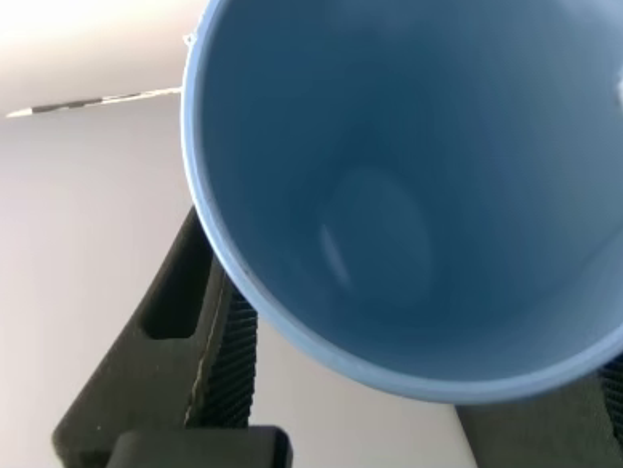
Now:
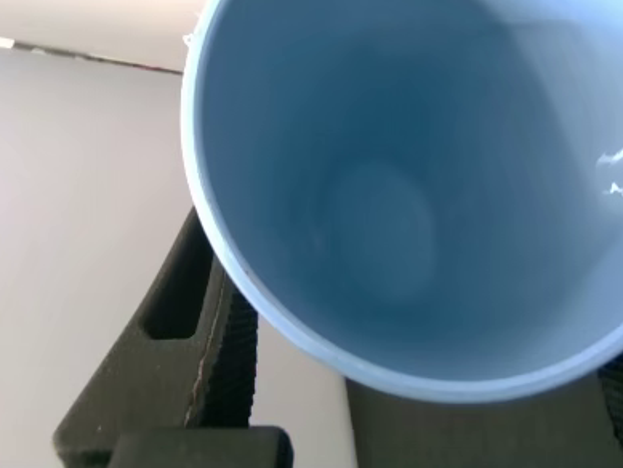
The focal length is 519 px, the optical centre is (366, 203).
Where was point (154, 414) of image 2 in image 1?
on the gripper
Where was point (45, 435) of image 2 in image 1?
hidden
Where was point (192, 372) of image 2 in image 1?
on the gripper
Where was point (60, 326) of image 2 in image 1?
hidden
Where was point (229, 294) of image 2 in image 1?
on the gripper
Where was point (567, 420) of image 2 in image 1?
out of view
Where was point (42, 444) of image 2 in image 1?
out of view
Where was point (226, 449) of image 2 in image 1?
on the gripper
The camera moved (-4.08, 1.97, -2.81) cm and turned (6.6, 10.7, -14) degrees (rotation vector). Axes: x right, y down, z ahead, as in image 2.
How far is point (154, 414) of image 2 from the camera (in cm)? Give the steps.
In image 1: it moves with the camera, so can't triangulate
Depth by eye: about 6.7 cm
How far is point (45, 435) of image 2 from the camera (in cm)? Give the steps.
In image 1: hidden, so can't triangulate
Depth by eye: about 32.3 cm
